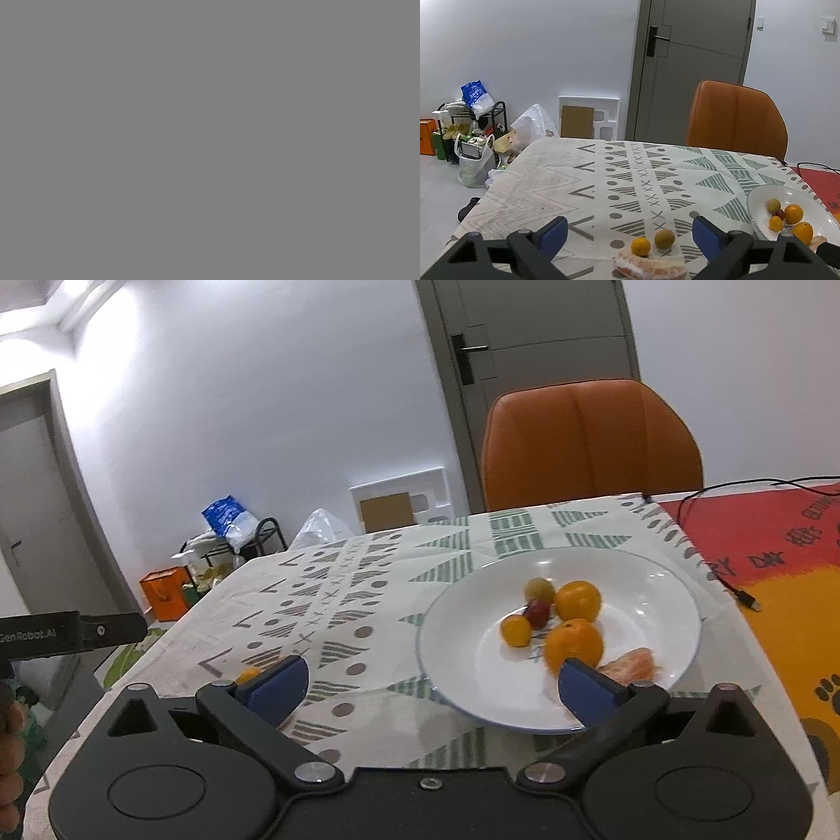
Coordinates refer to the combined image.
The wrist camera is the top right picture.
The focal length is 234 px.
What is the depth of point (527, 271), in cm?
6.9
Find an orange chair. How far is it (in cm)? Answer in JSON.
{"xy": [737, 118], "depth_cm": 83.2}
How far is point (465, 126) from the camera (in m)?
1.57
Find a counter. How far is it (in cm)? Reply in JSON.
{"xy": [583, 187], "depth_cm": 39.1}
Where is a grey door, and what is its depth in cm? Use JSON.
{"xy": [696, 49], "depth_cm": 151.6}
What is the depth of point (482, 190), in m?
1.40
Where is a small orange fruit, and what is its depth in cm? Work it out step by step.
Location: (640, 245)
Endpoints: (630, 244), (650, 248)
Size in pixels = sqrt((650 - 630)^2 + (248 - 244)^2) = 20 px
Real size ≈ 2.5 cm
Distance from the camera = focal length * real size / size in pixels = 234 * 2.5 / 20 = 29.2 cm
